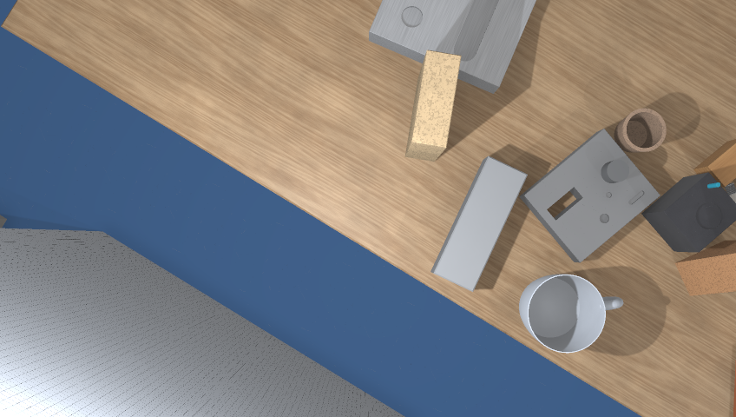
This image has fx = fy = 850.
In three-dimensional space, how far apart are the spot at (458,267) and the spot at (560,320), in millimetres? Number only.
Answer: 147
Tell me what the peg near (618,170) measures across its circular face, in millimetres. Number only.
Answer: 25
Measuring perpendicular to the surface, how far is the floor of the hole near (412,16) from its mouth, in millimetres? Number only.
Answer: 4
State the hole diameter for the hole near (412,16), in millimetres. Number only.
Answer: 25
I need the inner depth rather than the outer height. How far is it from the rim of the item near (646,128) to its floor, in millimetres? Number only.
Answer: 43
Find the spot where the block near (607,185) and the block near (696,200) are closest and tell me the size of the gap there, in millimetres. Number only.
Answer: 7
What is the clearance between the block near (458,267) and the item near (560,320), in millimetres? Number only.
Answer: 55
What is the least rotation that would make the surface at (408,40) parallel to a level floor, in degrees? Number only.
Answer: 0
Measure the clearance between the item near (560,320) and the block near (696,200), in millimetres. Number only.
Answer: 93
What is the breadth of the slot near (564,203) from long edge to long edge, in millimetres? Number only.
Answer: 16
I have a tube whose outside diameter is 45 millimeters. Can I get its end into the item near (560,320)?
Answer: yes
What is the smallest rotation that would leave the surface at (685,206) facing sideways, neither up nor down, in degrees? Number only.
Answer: 90
